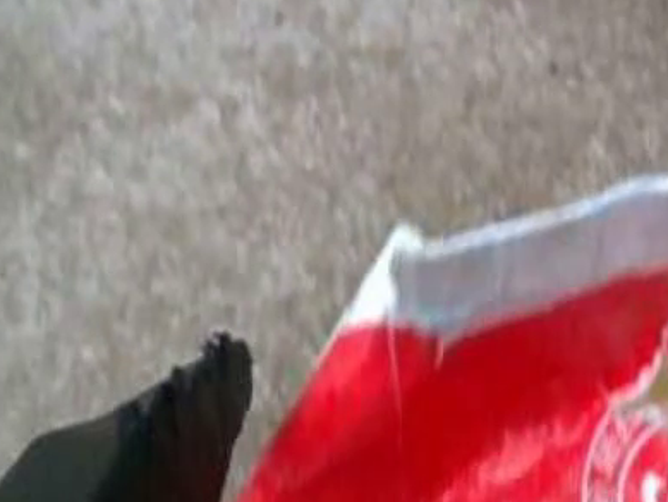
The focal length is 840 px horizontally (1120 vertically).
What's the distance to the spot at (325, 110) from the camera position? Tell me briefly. Looks like 204 millimeters.
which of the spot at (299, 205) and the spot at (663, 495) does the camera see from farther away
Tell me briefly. Looks like the spot at (299, 205).
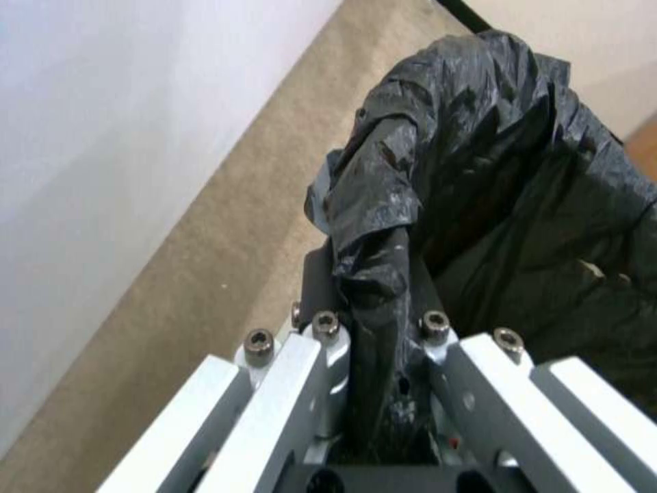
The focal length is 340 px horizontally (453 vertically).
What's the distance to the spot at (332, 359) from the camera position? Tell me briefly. Looks like 90 millimeters.
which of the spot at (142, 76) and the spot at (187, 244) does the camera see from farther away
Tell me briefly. Looks like the spot at (187, 244).
